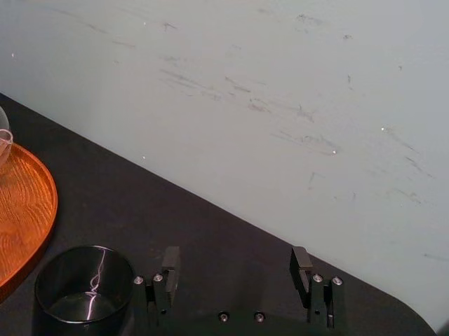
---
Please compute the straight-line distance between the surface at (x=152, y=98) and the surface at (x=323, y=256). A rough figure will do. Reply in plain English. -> Close to 36 cm.
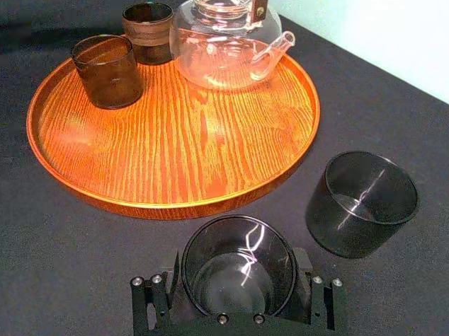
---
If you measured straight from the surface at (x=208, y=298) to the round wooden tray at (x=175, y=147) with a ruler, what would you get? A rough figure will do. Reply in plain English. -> Somewhere around 16 cm.
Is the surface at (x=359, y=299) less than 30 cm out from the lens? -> yes
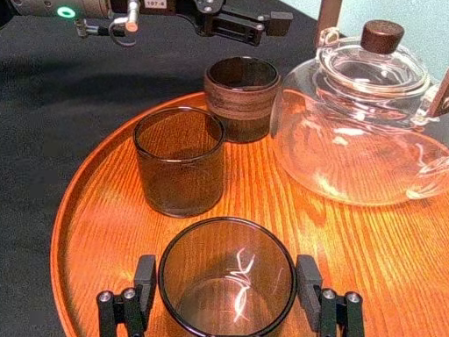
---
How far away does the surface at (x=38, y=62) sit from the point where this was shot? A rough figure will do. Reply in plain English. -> Somewhere near 47 cm.
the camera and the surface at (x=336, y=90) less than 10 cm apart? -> no
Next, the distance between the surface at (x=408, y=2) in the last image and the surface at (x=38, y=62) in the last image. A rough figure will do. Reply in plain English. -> 50 cm
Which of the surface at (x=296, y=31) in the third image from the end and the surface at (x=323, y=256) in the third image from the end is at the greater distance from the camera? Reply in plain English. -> My answer is the surface at (x=323, y=256) in the third image from the end.
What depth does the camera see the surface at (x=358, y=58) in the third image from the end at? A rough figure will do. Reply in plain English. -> The surface at (x=358, y=58) in the third image from the end sits about 33 cm away.
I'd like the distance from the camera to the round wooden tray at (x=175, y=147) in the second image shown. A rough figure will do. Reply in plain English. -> It's roughly 29 cm from the lens.
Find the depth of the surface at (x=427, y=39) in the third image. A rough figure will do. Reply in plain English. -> I'd say 44 cm.
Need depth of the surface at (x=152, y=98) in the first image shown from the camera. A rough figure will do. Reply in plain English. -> Approximately 42 cm.
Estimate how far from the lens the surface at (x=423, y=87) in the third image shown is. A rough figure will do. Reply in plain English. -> It's roughly 23 cm from the lens.
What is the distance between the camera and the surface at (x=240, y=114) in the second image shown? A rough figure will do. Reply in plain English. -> The surface at (x=240, y=114) in the second image shown sits about 33 cm away.
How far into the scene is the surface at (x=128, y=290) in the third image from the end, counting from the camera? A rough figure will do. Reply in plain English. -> 21 cm, roughly.
